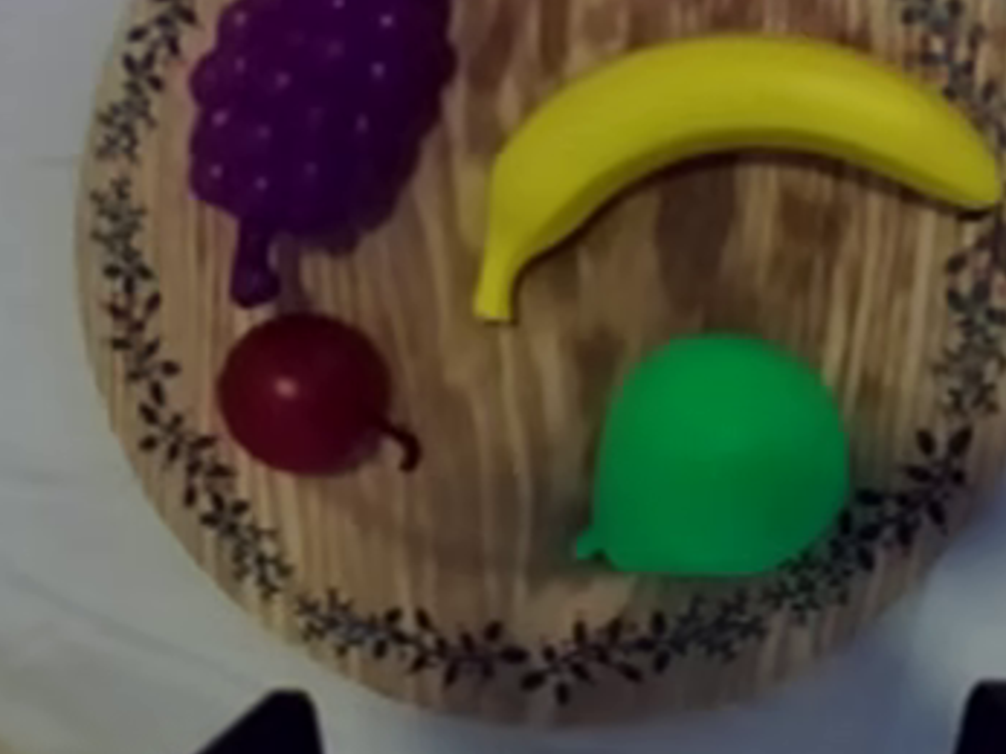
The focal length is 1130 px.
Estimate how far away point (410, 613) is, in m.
0.38
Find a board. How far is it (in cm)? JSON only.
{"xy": [517, 564], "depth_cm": 37.8}
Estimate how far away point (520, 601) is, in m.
0.38
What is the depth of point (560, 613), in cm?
37.6
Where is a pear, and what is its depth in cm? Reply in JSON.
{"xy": [717, 456], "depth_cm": 30.8}
